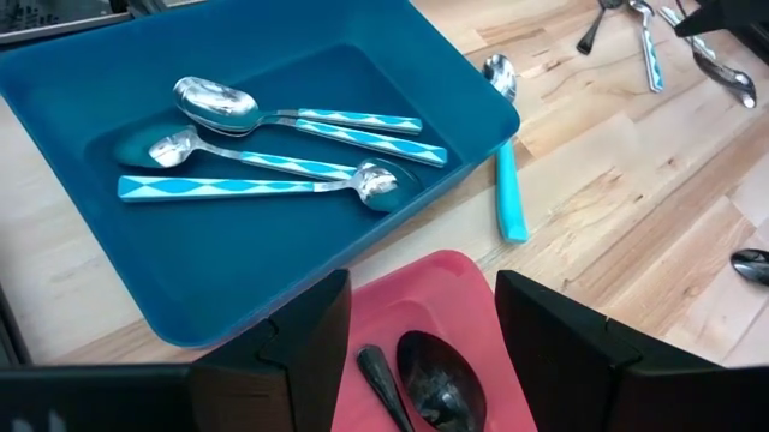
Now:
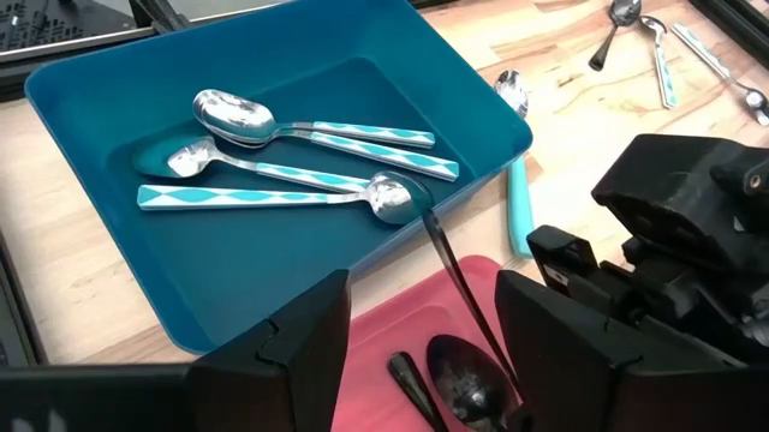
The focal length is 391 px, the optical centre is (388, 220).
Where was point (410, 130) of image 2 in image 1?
[397, 116]
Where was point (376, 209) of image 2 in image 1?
[364, 196]
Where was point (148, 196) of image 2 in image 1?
[129, 187]
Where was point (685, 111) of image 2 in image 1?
[672, 94]
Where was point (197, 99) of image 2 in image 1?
[177, 86]
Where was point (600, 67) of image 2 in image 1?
[587, 51]
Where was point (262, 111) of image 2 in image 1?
[245, 98]
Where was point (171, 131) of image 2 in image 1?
[151, 120]
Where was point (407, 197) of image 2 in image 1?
[395, 184]
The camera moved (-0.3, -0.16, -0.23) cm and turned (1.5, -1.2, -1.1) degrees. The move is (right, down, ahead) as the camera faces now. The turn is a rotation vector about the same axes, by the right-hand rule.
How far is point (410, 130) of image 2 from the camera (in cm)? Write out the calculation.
Same point in image 1: (397, 116)
Lens distortion: small
Without the rotation = (397, 116) rotated by (-1.5, 1.2, 1.1) degrees = (407, 127)
Shift in x = 407 - 410 = -3 px, too small to triangulate
Depth ~ 33.5 cm
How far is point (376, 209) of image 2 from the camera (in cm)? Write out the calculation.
Same point in image 1: (364, 196)
Lens distortion: small
Without the rotation = (364, 196) rotated by (-1.5, 1.2, 1.1) degrees = (373, 206)
Shift in x = 373 - 376 = -3 px, too small to triangulate
Depth ~ 28.1 cm
